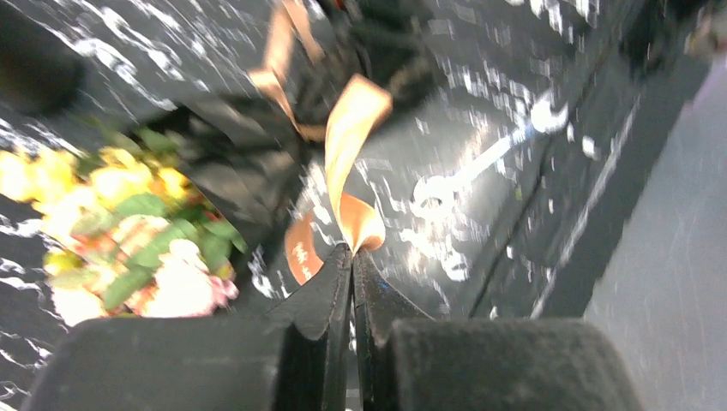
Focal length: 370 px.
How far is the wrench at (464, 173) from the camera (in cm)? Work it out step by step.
Physical size ≈ 21.5 cm
Endpoints: (412, 210), (554, 112)
Size in the image = √((554 - 412)² + (210 - 112)²) = 173 px
Depth = focal length · physical size / size in the image = 370 · 21.5 / 173 = 46.0 cm
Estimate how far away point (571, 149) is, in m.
0.454
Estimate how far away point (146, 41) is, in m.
0.438
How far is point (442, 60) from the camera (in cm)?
45.2
